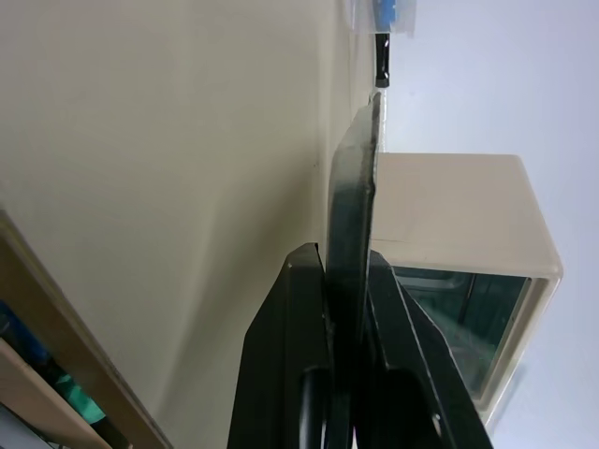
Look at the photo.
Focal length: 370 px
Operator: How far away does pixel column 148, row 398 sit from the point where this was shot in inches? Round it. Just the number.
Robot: 3
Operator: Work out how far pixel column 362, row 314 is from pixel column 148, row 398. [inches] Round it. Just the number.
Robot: 2
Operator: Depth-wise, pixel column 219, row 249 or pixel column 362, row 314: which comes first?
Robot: pixel column 362, row 314
